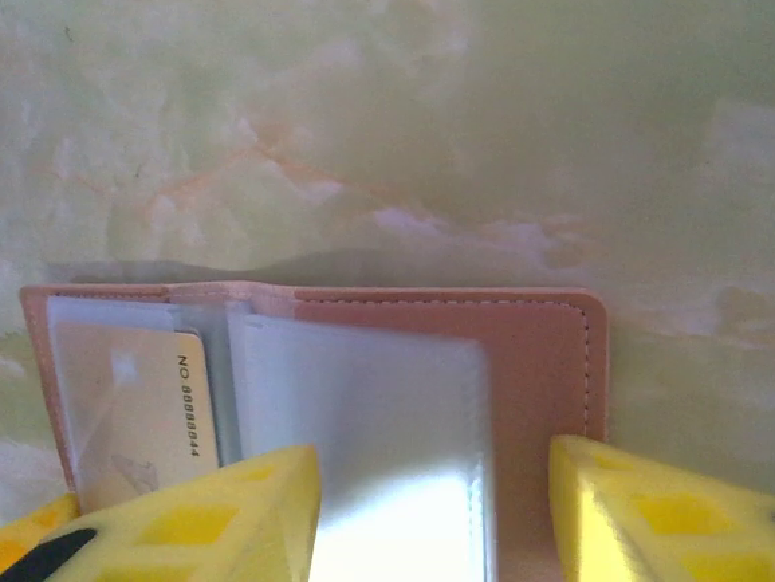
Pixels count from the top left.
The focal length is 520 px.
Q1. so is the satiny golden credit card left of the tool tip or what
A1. Yep.

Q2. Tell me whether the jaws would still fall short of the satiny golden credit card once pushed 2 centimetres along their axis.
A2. Yep.

